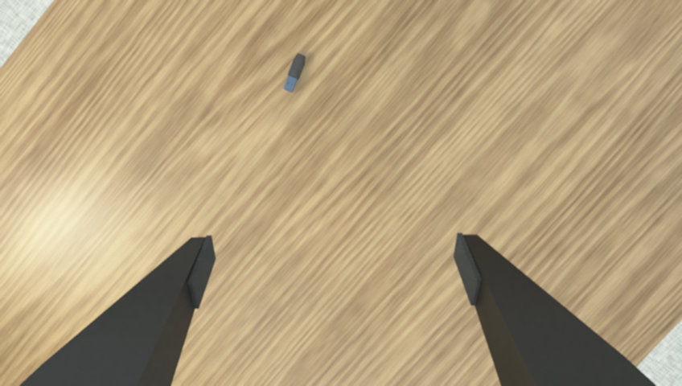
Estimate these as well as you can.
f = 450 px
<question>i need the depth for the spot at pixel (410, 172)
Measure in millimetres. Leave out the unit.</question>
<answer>398</answer>
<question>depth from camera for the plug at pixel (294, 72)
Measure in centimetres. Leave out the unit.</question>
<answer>38.0</answer>
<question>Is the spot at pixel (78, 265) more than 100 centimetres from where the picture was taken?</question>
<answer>no</answer>
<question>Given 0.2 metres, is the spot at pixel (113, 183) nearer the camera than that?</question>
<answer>no</answer>
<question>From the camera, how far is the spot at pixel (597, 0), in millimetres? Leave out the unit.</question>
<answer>386</answer>
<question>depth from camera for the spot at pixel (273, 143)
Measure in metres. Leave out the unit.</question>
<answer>0.396</answer>
